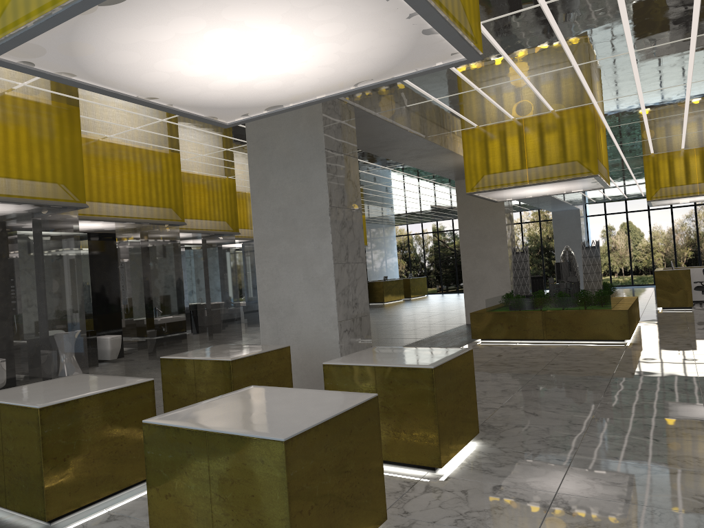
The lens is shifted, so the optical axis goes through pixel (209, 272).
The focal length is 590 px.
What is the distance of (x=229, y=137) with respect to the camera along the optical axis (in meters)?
15.3

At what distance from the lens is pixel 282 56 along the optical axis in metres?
5.21

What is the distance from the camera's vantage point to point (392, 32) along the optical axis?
4.86m

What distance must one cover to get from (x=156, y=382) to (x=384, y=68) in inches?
366

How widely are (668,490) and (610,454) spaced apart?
1091 millimetres

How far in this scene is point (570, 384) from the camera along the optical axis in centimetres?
1016

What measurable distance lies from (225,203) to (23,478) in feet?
53.0

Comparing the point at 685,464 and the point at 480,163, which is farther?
the point at 480,163

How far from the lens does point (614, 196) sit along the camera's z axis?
37048 millimetres

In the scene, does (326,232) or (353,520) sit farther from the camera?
(326,232)

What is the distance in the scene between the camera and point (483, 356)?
13902 millimetres

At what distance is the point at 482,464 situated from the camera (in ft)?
21.0

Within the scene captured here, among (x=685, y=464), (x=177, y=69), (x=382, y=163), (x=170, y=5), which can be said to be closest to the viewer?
(x=170, y=5)

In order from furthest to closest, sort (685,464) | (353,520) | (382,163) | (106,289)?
(382,163) → (106,289) → (685,464) → (353,520)

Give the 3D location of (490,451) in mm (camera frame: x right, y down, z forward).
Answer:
(3270, 2080, 6842)

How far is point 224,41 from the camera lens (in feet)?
15.8

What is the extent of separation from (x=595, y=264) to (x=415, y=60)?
1457 centimetres

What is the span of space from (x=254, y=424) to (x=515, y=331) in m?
14.1

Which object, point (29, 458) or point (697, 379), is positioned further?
point (697, 379)

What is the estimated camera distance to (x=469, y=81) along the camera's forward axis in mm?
12063

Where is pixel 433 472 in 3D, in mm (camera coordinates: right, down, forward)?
(2379, 2128, 6252)

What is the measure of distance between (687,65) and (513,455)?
10216 millimetres

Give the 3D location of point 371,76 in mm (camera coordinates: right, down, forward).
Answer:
(1645, -1982, 5925)
